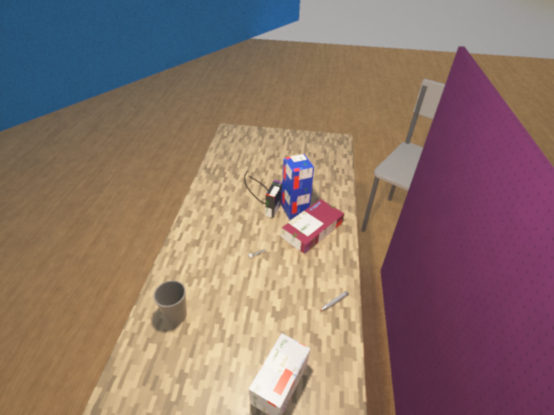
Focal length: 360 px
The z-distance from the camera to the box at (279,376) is 70 centimetres.
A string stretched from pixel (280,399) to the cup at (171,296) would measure 35 centimetres.
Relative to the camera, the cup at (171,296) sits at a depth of 86 centimetres.
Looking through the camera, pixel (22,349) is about 168 centimetres away.
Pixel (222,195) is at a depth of 120 centimetres.
